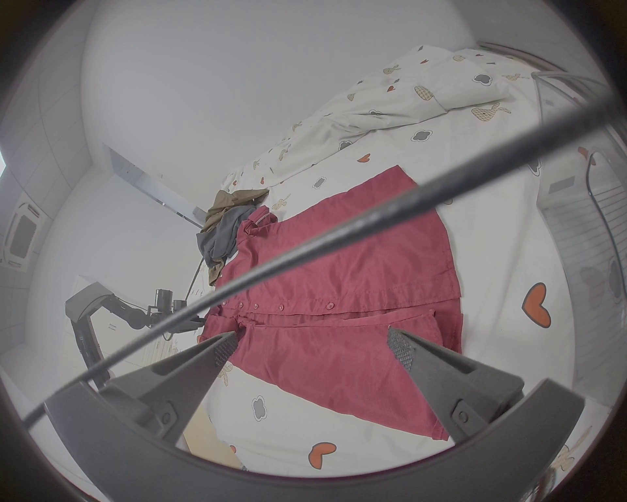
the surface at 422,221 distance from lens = 187 mm.
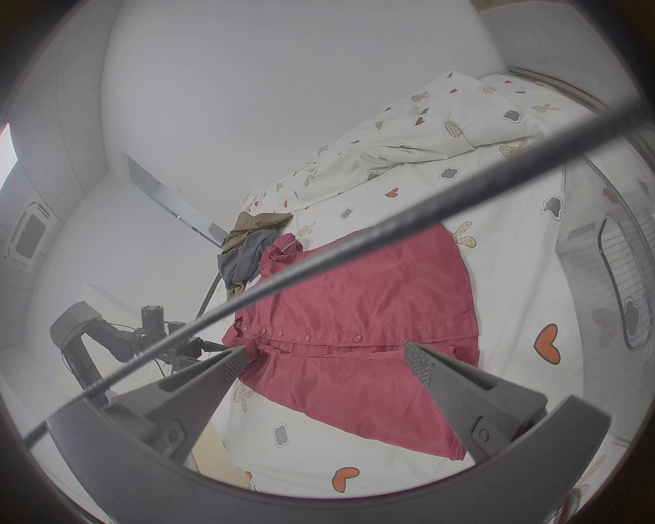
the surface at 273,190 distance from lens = 1088 mm.
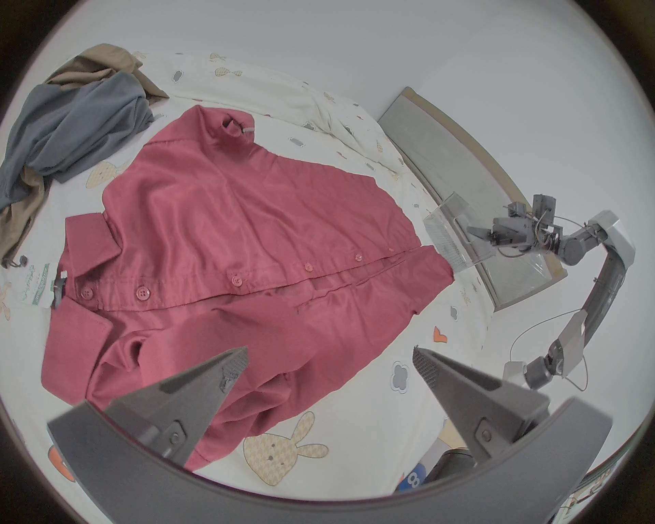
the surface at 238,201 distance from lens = 203 mm.
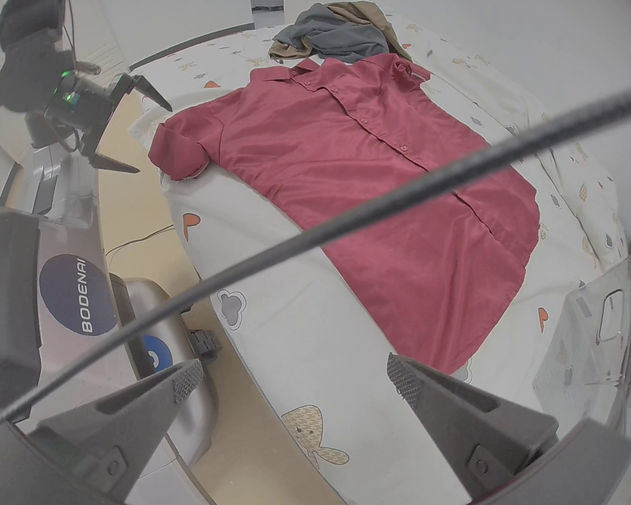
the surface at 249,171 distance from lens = 273 mm.
